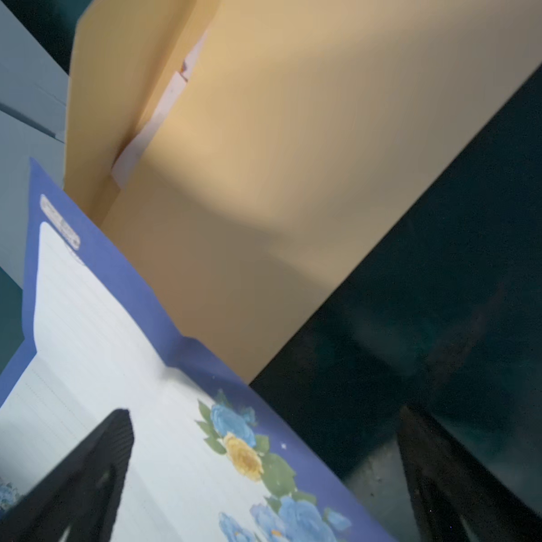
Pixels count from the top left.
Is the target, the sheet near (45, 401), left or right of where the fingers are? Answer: Left
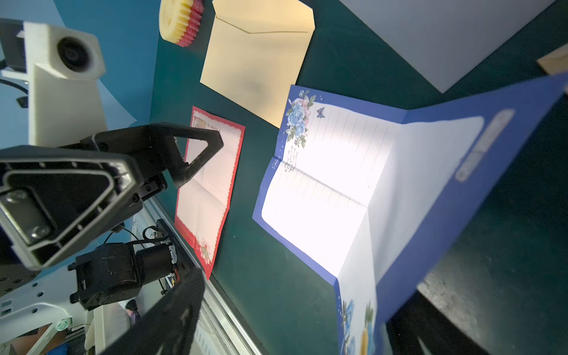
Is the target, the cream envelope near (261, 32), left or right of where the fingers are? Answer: Left
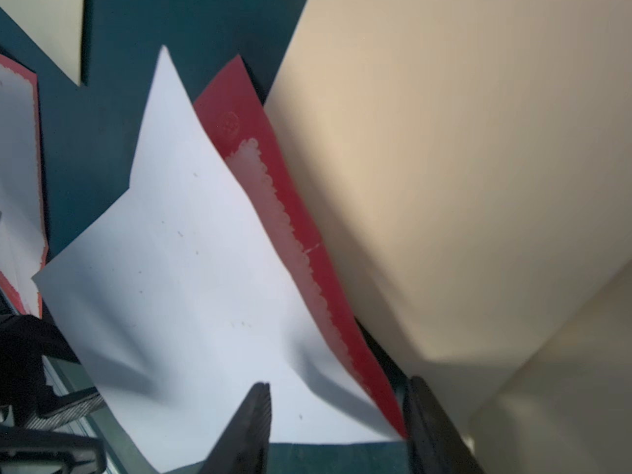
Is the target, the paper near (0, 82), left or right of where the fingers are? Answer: Left
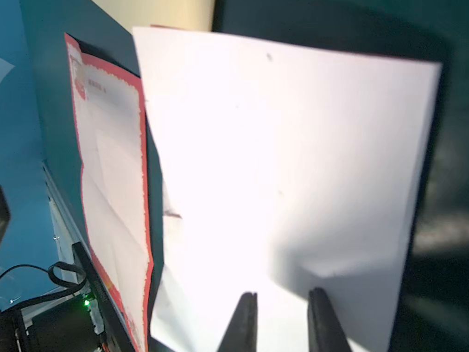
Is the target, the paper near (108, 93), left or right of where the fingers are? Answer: Left
